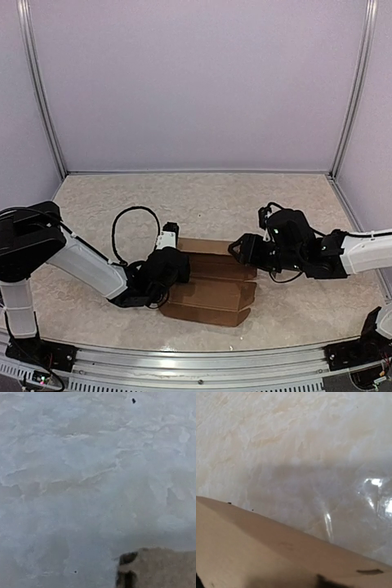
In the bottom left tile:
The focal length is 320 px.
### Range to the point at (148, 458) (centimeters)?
around 21.1 cm

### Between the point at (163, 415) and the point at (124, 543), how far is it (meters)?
around 0.121 m

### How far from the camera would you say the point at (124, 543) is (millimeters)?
around 169 mm

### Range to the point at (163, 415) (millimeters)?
around 242 mm

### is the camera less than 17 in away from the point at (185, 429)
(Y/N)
Y

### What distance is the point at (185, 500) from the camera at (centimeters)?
around 18.8 cm

